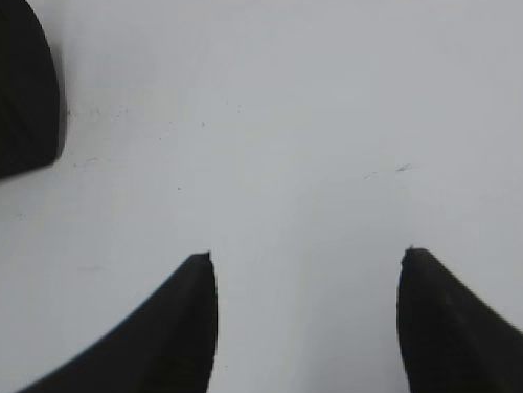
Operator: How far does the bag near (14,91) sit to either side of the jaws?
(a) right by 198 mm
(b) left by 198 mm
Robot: (b) left by 198 mm
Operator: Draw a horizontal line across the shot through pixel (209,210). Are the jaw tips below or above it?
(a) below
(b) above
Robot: (a) below
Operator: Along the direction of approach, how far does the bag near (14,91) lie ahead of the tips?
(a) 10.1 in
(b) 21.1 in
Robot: (a) 10.1 in
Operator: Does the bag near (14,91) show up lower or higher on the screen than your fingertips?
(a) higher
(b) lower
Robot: (a) higher
